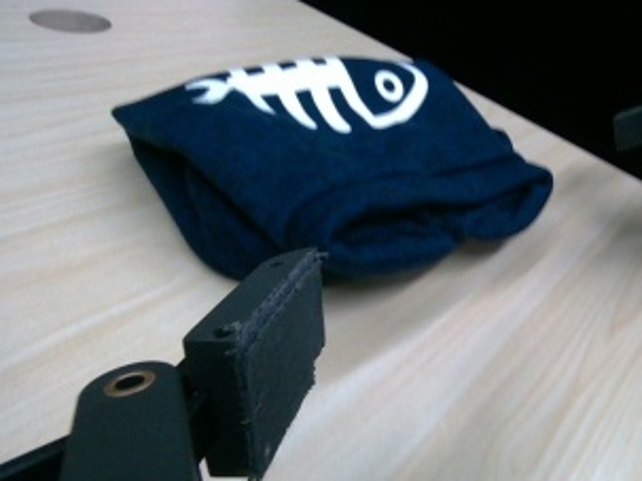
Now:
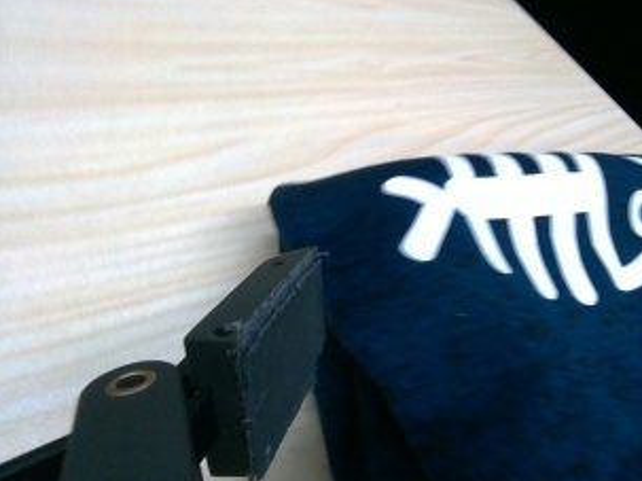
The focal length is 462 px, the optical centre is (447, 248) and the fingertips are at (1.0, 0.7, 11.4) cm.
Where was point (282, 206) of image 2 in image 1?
[125, 115]
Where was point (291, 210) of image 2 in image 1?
[131, 115]
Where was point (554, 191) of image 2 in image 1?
[308, 76]
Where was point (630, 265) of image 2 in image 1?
[380, 115]
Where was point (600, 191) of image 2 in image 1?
[344, 73]
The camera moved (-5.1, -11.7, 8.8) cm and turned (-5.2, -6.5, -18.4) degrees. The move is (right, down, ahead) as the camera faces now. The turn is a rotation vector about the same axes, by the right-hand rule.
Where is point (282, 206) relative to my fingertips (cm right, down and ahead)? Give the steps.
Same point in image 1: (125, 115)
Lens distortion: small
Without the rotation = (125, 115) rotated by (5.2, 6.5, 18.4) degrees = (248, -7)
Parallax in y = -7 - 206 = -213 px
Pixels from centre = -7 - 248 = -255 px
Depth = (focal length * move down - pixels from centre * move ahead) / parallax = (462 * (-11.7) - (-255) * 8.8) / (-213) = (-5405.4 - (-2244)) / (-213) = -3161.4 / (-213) = 14.8 cm
Right of the camera = (x - centre x) * depth / focal length = (282 - 447) * 14.8 / 462 = -5.3 cm
Down from the camera = (y - centre y) * depth / focal length = (206 - 248) * 14.8 / 462 = -1.3 cm
From the fingertips = (right, down, depth) - fingertips = (-5.3, -1.3, 14.8) - (1.0, 0.7, 11.4) = (-6.3, -2.0, 3.4) cm
If I closed now, would that point be between the fingertips? no
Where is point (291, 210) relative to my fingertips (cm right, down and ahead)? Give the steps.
Same point in image 1: (131, 115)
Lens distortion: small
Without the rotation = (131, 115) rotated by (5.2, 6.5, 18.4) degrees = (253, -5)
Parallax in y = -5 - 210 = -215 px
Pixels from centre = -5 - 248 = -253 px
Depth = (focal length * move down - pixels from centre * move ahead) / parallax = (462 * (-11.7) - (-253) * 8.8) / (-215) = (-5405.4 - (-2226.4)) / (-215) = -3179 / (-215) = 14.8 cm
Right of the camera = (x - centre x) * depth / focal length = (291 - 447) * 14.8 / 462 = -5.0 cm
Down from the camera = (y - centre y) * depth / focal length = (210 - 248) * 14.8 / 462 = -1.2 cm
From the fingertips = (right, down, depth) - fingertips = (-5.0, -1.2, 14.8) - (1.0, 0.7, 11.4) = (-6.0, -1.9, 3.4) cm
If I closed now, would that point be between the fingertips? no
